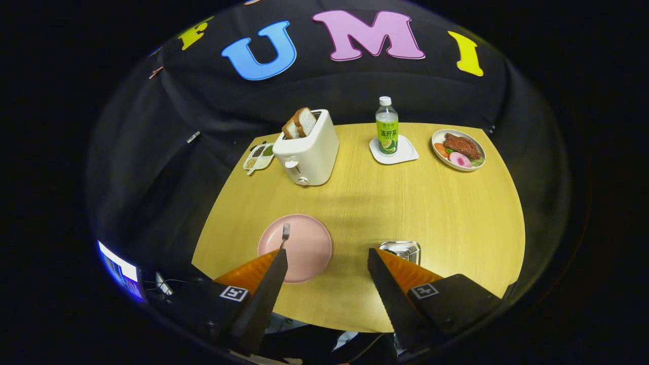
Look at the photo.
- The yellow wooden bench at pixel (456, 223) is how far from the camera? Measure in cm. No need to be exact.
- 31 cm
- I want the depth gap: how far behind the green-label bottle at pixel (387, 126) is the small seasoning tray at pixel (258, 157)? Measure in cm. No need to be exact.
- 29 cm
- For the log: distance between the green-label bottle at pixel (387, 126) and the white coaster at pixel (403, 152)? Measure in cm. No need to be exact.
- 13 cm
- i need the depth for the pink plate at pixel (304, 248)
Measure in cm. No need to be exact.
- 38 cm
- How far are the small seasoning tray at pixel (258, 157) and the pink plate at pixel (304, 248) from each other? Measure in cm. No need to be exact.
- 51 cm
